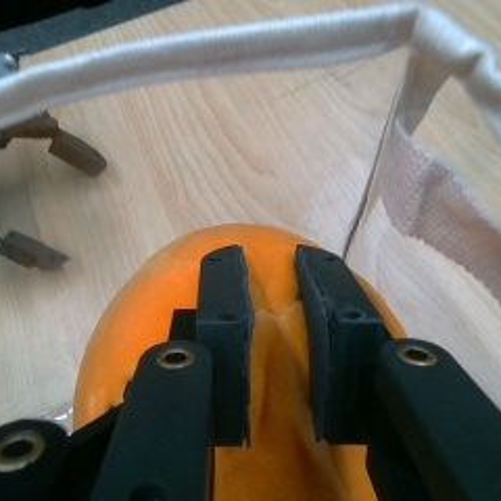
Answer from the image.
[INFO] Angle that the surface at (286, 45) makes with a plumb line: 13°
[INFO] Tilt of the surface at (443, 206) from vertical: 15°
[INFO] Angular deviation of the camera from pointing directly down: 27°
